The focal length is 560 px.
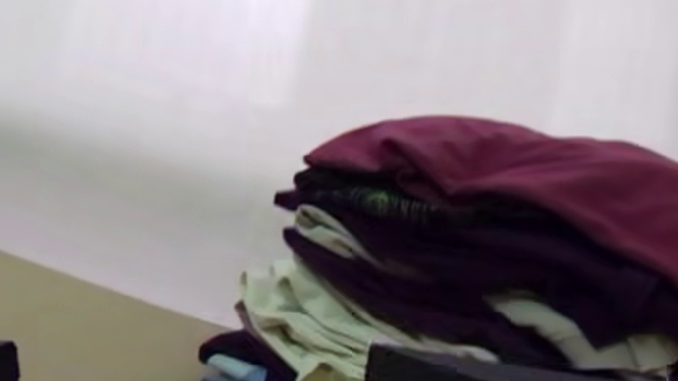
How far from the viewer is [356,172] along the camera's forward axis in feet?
1.241

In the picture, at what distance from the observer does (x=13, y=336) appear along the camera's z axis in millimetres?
376

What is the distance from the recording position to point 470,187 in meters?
0.325

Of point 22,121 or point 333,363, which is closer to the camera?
point 333,363

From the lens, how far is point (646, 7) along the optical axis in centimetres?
62.2

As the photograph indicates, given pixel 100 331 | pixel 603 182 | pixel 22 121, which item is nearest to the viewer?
pixel 603 182

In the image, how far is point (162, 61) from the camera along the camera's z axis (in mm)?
601

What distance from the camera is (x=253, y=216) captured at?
617 millimetres

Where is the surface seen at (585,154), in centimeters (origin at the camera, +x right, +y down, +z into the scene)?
(15.6, -2.3, 32.7)

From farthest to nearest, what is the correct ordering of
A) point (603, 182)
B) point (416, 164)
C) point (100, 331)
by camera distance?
point (100, 331)
point (416, 164)
point (603, 182)

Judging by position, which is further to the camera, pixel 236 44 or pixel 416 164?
pixel 236 44

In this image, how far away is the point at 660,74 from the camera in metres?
0.632

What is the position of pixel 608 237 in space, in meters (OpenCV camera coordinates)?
(0.145, 0.023, 0.274)

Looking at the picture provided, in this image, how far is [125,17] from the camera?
59.4 centimetres

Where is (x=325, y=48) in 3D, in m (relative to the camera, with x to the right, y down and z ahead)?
(-0.011, -0.156, 0.610)

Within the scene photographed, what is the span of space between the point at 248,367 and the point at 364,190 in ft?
0.531

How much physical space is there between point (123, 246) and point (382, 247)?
0.374 m

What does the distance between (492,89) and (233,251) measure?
0.347 m

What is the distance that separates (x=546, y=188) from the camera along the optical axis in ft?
0.984

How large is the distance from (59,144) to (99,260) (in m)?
0.147

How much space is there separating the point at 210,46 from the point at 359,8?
0.172 meters

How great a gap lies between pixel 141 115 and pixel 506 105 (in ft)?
1.368

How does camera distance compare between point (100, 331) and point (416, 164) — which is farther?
point (100, 331)
